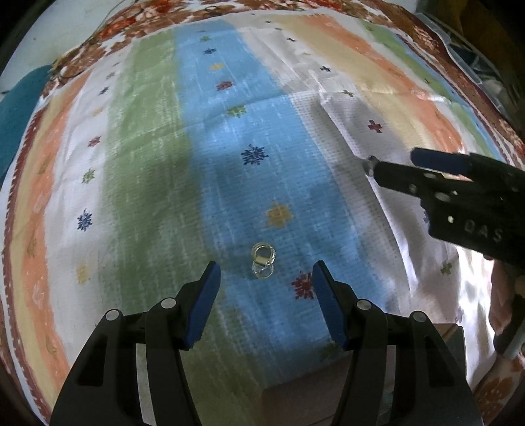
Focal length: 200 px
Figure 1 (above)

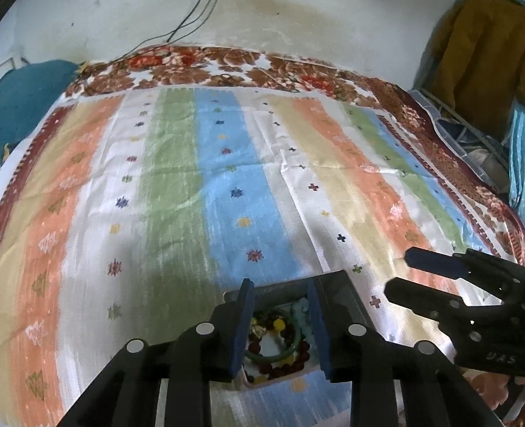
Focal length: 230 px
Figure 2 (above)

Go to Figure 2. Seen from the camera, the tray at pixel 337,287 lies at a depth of 24.2 cm.
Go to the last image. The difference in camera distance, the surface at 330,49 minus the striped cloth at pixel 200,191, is 50.9 cm.
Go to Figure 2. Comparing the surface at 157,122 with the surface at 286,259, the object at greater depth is the surface at 157,122.
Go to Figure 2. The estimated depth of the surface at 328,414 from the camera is 17.3 cm.
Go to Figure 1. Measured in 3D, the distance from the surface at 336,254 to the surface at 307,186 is 6.1 cm.
